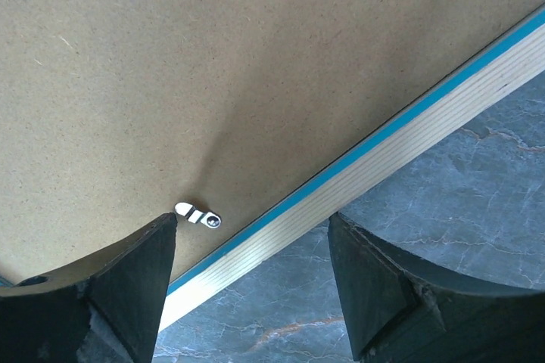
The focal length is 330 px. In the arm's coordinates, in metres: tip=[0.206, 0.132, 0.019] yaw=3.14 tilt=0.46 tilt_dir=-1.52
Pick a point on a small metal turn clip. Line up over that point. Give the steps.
Small metal turn clip: pixel (208, 218)
Going straight down, the gripper lands at: (251, 212)
Gap right in the image ≈ -0.021 m
Gap up in the image ≈ -0.004 m
Image right, in the arm's axes = (cos(yaw), sin(yaw)) = (cos(3.14), sin(3.14)) = (-1.000, 0.002)
Image up, in the arm's axes = (-sin(yaw), cos(yaw)) = (-0.002, -1.000)
Move = gap right × image right + gap up × image up = -0.021 × (-1.000, 0.002) + (-0.004) × (-0.002, -1.000) = (0.021, 0.004) m
New position = tip + move = (0.206, 0.132) + (0.021, 0.004) = (0.227, 0.136) m
Length of the move = √(0.021² + 0.004²) = 0.021 m
Already lined up (within 0.02 m)? 0.021 ≥ 0.02, so no
